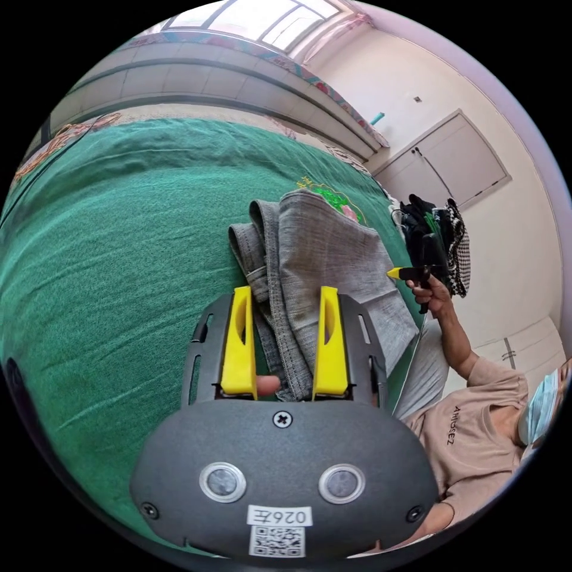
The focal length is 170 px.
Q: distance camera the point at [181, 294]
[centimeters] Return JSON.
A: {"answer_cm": 16.8}
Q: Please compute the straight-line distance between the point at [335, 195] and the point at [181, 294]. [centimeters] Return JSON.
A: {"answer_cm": 53.1}
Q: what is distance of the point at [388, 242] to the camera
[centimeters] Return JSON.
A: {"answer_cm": 61.7}
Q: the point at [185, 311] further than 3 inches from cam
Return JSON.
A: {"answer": true}
